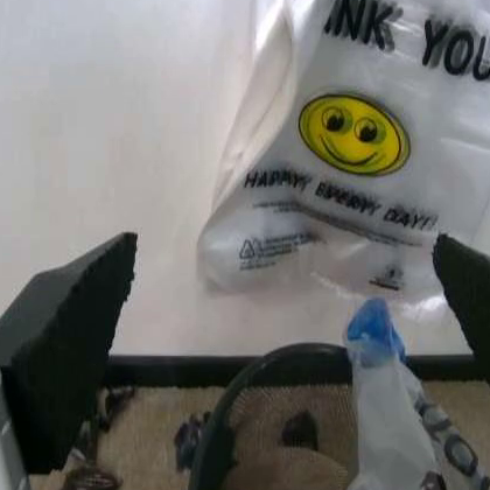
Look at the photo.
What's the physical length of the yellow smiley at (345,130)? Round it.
12 centimeters
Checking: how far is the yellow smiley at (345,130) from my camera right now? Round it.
40 centimeters
